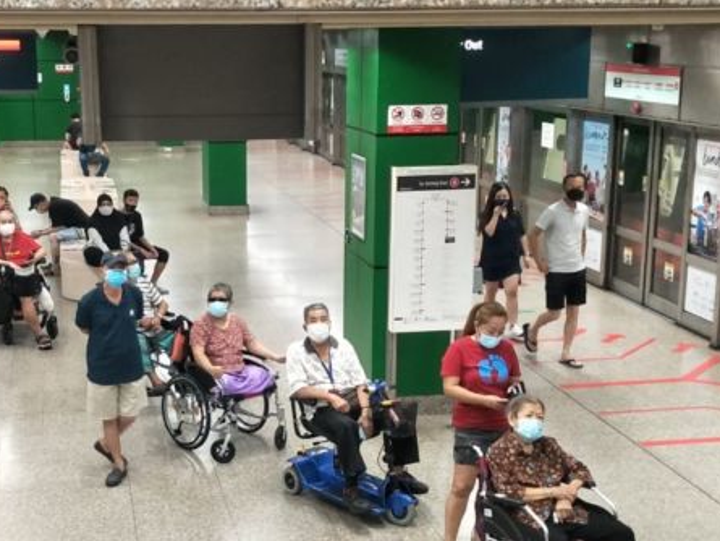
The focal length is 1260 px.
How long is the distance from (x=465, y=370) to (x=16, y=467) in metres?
3.42

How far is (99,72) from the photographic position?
7.11m

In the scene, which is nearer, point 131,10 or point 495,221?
point 131,10

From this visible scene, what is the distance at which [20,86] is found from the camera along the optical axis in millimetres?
12618

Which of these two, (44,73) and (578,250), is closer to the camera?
(578,250)

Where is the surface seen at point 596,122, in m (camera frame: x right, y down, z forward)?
(2.70, -1.70, 15.02)

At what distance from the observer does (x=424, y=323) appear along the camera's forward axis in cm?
972

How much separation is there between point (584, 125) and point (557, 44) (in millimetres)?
5549

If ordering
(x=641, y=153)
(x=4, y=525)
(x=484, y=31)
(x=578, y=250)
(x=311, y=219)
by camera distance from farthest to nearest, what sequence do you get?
(x=311, y=219), (x=641, y=153), (x=578, y=250), (x=484, y=31), (x=4, y=525)

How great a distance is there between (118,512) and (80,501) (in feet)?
1.13

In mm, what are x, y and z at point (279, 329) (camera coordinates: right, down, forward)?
(-831, 606, 12919)

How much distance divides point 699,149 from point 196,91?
6.88 meters

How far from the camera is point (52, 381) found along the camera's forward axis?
435 inches

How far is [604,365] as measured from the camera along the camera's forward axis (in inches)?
463

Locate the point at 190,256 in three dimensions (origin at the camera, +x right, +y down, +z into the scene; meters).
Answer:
(-2.35, -0.19, 17.34)

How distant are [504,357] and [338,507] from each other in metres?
1.54

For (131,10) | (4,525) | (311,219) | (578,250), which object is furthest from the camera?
(311,219)

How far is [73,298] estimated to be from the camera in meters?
14.7

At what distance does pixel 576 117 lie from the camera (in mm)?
15422

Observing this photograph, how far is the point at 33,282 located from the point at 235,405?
4079mm

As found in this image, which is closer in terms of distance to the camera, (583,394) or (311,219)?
(583,394)

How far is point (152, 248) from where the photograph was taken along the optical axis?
13.3 metres

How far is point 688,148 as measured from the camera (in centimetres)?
1311
